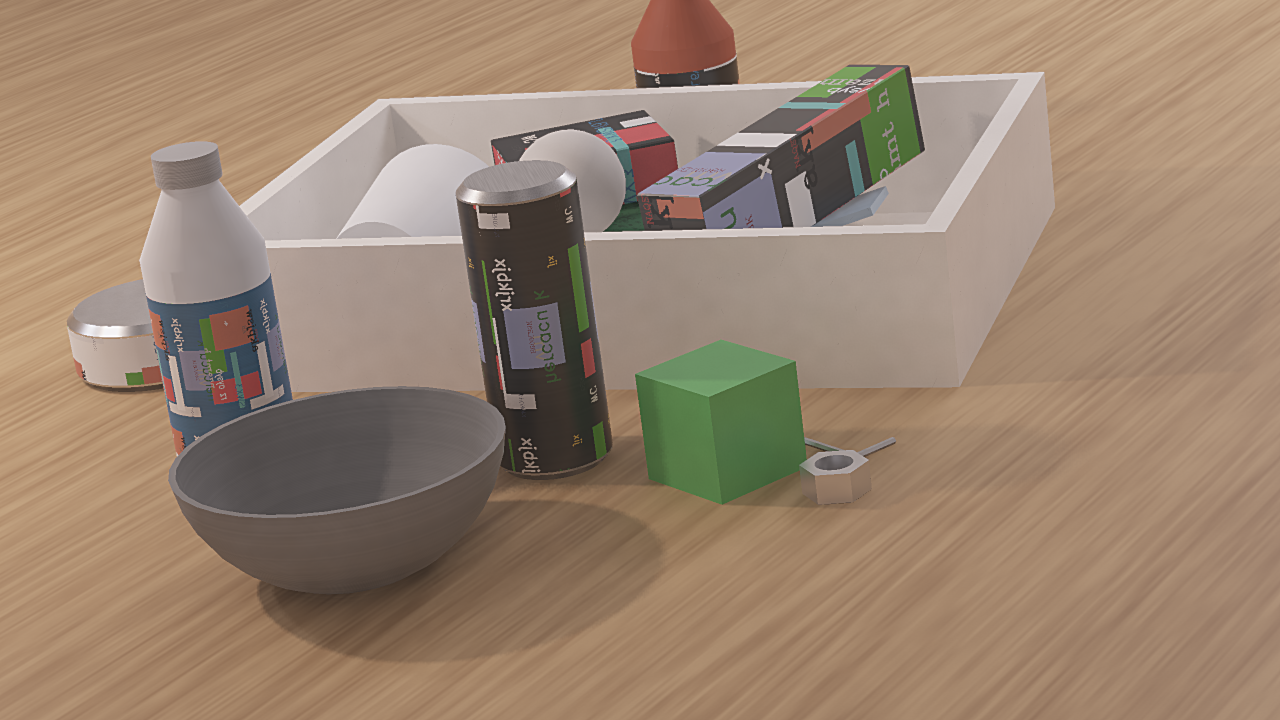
Input: 0.05 m wide hole, the nut pass or not
Return a boolean.
Output: True
Input: 0.035 m wide hole, the bottle located at (209,298) pass or not
Return a boolean.
Output: False
Input: 0.04 m wide hole, the can located at (535,316) pass or not
Return a boolean.
Output: False
Input: Length of the can located at (535,316) (longest side)? Answer in a sentence.
Output: The length of the can located at (535,316) is about 0.14 m.
Input: Is the nut or is the box located at (796,157) the farther one from the camera? Answer in a sentence.
Output: Of the nut and the box located at (796,157), the one sitting further away is the box.
Input: how far the bottle located at (209,298) from the can located at (535,316)
Answer in a sentence.
Output: The straight-line distance between the bottle located at (209,298) and the can located at (535,316) is 0.15 m.
Input: Next: overall length of the bottle located at (209,298). Answer in a sentence.
Output: Based on the photo, the length of the bottle located at (209,298) is estimated at 0.13 m.
